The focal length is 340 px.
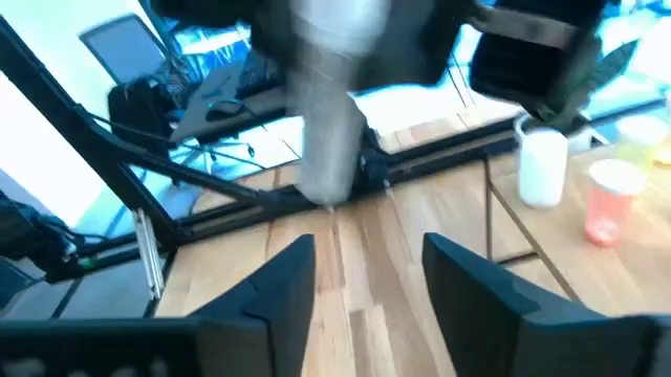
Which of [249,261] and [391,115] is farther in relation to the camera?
[391,115]

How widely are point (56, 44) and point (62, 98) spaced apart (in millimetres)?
2860

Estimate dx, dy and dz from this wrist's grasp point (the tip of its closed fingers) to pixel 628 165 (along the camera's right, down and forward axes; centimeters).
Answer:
(18.1, -3.4, 11.5)

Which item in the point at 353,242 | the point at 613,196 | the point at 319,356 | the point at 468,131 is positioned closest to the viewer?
the point at 613,196

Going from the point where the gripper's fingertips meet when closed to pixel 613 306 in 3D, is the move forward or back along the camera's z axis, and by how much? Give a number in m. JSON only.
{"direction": "forward", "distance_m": 0.111}

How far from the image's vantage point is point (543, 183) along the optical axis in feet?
0.917

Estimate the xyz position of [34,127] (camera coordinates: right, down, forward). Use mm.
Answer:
(-2236, -450, 2434)

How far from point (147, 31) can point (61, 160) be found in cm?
121.4

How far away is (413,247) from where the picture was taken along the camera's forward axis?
0.490 meters

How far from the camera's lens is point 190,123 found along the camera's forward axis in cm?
96.6

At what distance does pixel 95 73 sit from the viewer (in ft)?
8.776

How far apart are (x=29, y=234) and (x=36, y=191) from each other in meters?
2.432

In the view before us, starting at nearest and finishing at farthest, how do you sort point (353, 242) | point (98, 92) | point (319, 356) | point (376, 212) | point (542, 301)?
point (542, 301) < point (319, 356) < point (353, 242) < point (376, 212) < point (98, 92)

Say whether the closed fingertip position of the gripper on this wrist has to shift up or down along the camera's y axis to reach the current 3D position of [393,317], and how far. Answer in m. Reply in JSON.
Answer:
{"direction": "down", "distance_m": 0.140}

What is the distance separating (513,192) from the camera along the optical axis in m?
0.319

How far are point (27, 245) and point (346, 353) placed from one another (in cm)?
63.0

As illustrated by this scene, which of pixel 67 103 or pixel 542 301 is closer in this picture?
pixel 542 301

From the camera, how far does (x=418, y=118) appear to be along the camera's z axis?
0.755 m

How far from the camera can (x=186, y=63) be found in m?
2.517

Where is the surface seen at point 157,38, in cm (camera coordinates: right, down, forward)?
(-131.5, -107.9, 239.6)

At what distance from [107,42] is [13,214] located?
6.997 feet

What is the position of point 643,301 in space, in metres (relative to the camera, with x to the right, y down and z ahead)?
(0.195, 0.073, 0.218)

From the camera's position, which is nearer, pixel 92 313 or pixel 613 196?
pixel 613 196

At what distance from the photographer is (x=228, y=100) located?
1.000 meters

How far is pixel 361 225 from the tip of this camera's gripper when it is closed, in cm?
44.7

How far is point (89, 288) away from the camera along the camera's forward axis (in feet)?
2.081

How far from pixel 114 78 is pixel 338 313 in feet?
8.230
